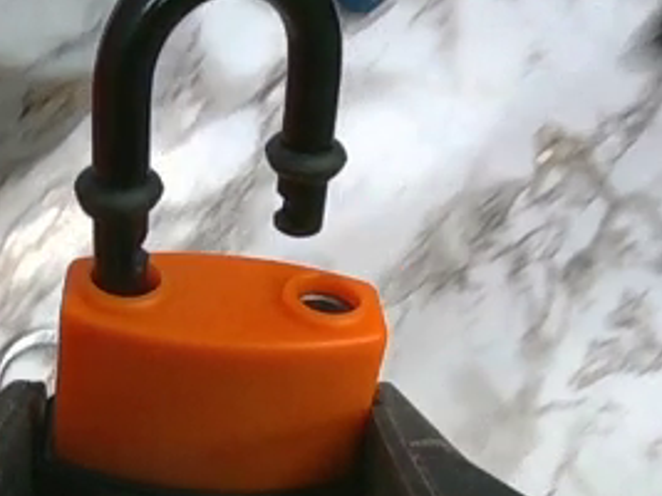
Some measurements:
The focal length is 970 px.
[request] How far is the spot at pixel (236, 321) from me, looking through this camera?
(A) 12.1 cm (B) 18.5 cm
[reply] A
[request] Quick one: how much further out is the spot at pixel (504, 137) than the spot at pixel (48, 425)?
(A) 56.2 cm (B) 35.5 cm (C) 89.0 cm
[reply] B
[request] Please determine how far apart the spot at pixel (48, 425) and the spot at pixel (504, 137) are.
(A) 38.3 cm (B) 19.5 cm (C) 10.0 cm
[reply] A
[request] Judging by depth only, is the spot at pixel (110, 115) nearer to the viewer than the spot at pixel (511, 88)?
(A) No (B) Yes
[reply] B
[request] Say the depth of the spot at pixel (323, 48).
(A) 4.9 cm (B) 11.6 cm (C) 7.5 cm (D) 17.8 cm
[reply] B
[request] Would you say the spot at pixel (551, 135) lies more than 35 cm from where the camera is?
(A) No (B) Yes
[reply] B
